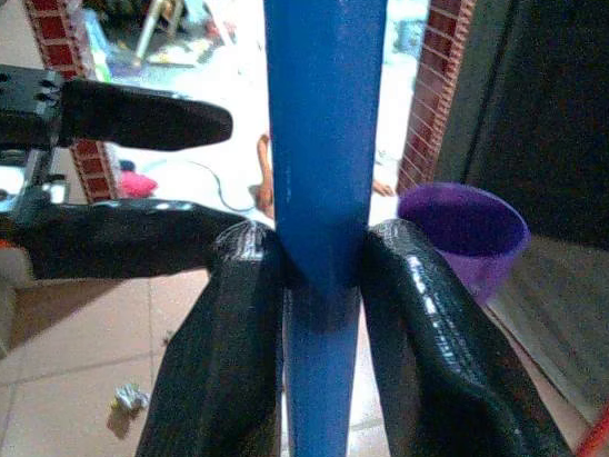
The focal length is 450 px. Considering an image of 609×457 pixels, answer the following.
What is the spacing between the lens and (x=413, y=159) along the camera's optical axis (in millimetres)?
1324

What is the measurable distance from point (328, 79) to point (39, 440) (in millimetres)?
1023

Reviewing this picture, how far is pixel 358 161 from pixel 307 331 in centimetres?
4.2

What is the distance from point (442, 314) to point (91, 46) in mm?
1072

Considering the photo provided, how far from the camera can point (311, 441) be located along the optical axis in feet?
0.42

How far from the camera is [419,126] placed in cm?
126.9

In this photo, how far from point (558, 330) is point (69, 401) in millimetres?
1067

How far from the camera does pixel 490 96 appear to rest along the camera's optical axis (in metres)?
1.14

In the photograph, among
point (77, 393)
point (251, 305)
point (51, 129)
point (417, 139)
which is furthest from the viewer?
point (417, 139)

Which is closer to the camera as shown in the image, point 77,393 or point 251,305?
point 251,305

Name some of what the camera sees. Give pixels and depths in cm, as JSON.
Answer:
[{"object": "broom", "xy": [325, 180], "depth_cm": 8.2}]

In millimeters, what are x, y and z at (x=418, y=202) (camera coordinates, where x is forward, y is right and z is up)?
(1037, 261, 59)

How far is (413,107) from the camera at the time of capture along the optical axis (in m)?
1.29

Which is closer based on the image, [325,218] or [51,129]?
[325,218]

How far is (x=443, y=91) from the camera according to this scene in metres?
1.15

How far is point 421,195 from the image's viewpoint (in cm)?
102.7

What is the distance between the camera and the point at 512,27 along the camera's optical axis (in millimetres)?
1043

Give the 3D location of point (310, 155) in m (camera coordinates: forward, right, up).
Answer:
(0.080, 0.001, 0.013)
